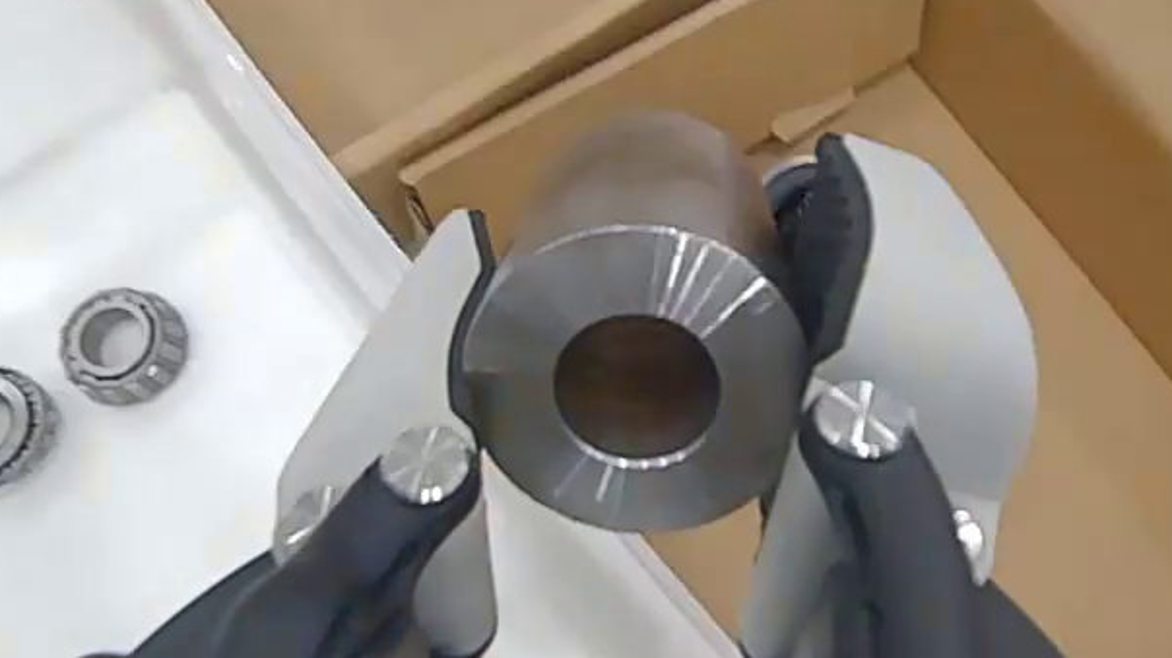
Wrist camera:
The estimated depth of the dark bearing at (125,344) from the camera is 30.2 centimeters.
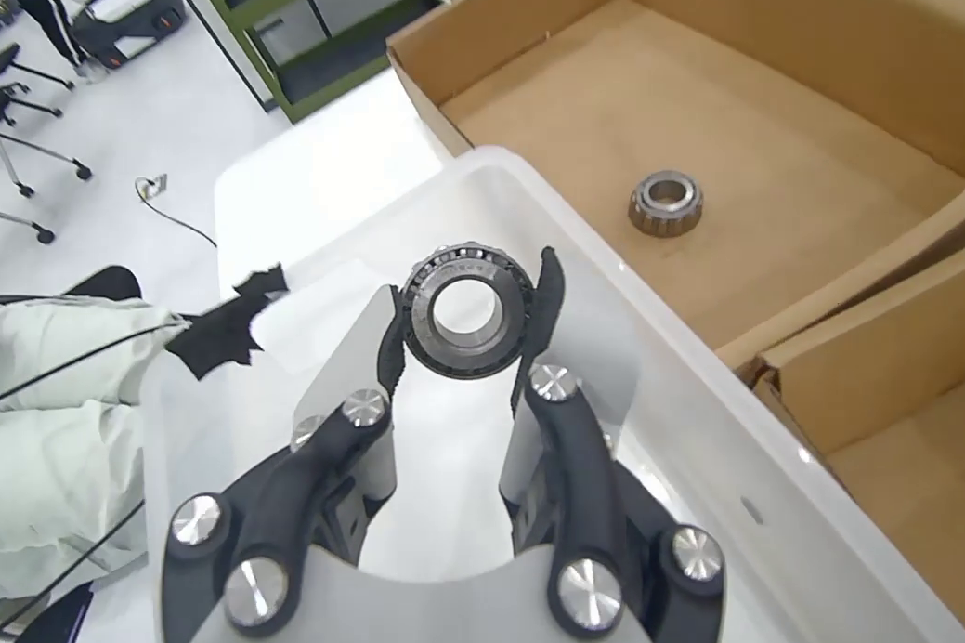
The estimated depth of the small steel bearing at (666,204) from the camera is 24.5 centimeters.
